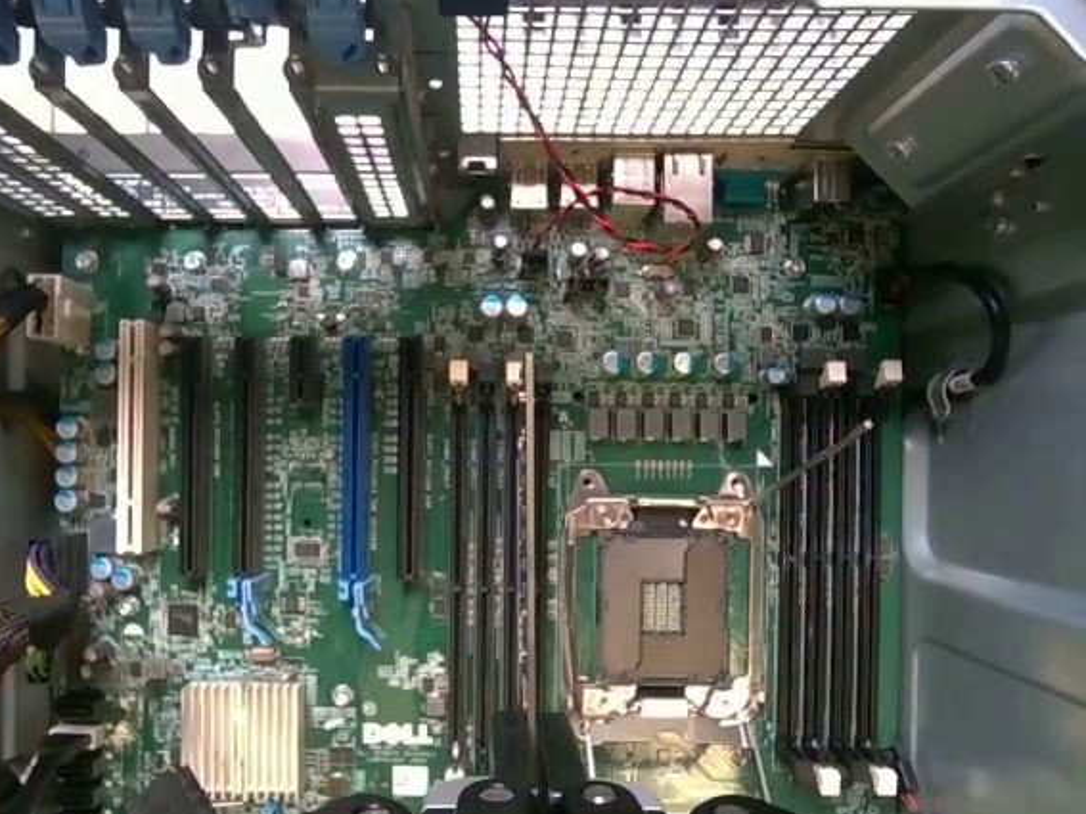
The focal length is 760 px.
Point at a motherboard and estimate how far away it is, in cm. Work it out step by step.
Location: (399, 487)
Opposite edges: (62, 522), (897, 522)
Size in the image = 897 - 62 = 835 px
Real size ~ 31.9 cm
Distance from the camera = focal length * real size / size in the image = 760 * 31.9 / 835 = 29.0 cm
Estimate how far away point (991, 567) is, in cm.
24.1
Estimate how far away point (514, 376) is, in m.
0.268
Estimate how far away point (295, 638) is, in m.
0.287
